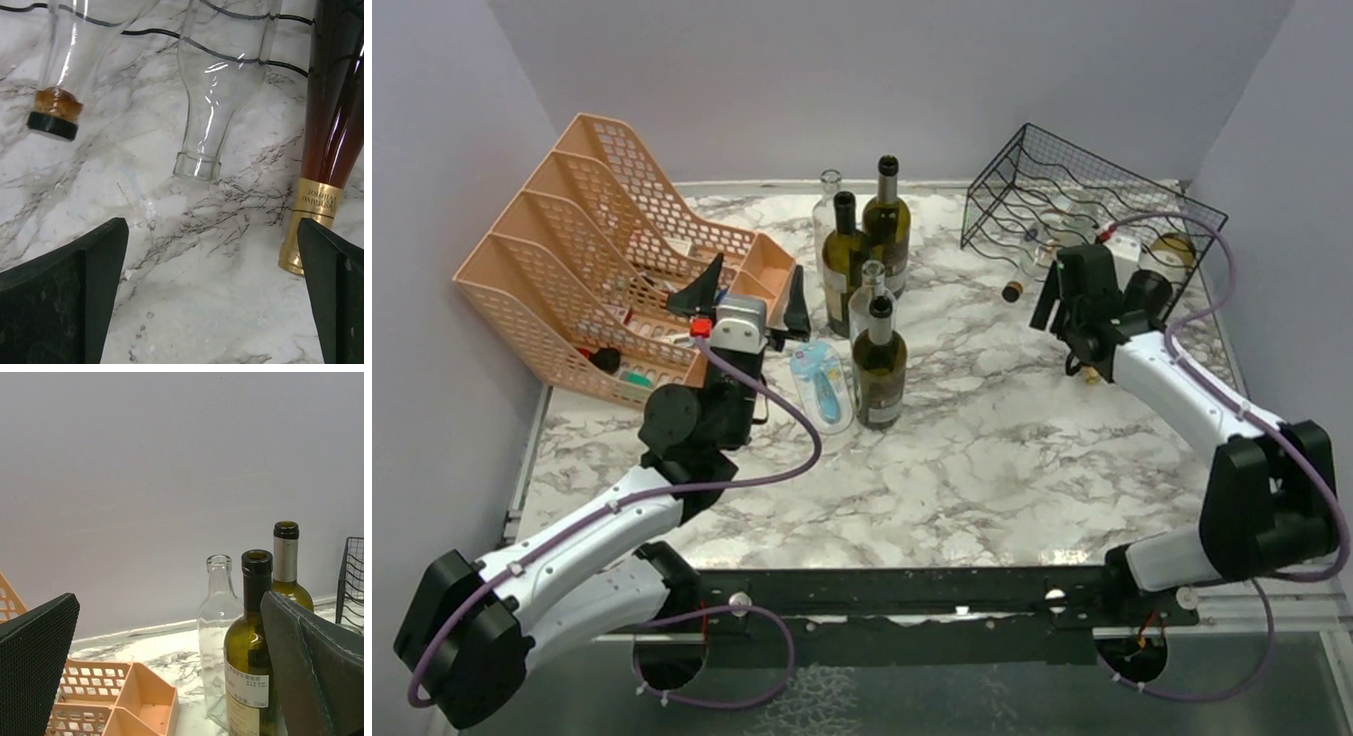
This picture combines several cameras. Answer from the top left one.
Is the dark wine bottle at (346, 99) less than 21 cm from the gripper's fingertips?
yes
